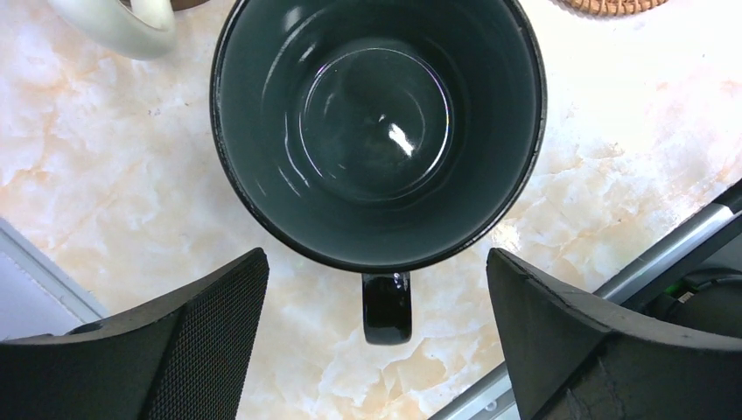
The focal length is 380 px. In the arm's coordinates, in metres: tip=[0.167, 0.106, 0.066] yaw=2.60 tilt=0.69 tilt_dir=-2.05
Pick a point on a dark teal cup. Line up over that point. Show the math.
Dark teal cup: at (380, 94)
Spot straight below the gripper: (382, 226)
Gap right in the image ≈ -0.001 m
Gap up in the image ≈ 0.067 m
Image right, in the arm's axes = (cos(yaw), sin(yaw)) = (cos(2.60), sin(2.60)) = (-0.857, 0.516)
Image up, in the arm's axes = (-sin(yaw), cos(yaw)) = (-0.516, -0.857)
Move = gap right × image right + gap up × image up = -0.001 × (-0.857, 0.516) + 0.067 × (-0.516, -0.857) = (-0.034, -0.058) m
New position = tip + move = (0.167, 0.106) + (-0.034, -0.058) = (0.133, 0.048) m
Distance to move = √((-0.034)² + (-0.058)²) = 0.067 m
Already lined up (within 0.02 m)? 0.067 ≥ 0.02, so no
